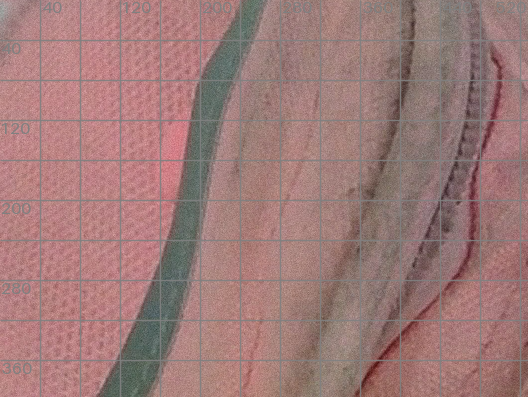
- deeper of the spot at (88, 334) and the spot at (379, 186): the spot at (88, 334)
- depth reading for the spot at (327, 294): 3 inches
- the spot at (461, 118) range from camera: 3 inches
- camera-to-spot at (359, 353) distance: 3 inches
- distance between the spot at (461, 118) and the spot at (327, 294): 1 inch
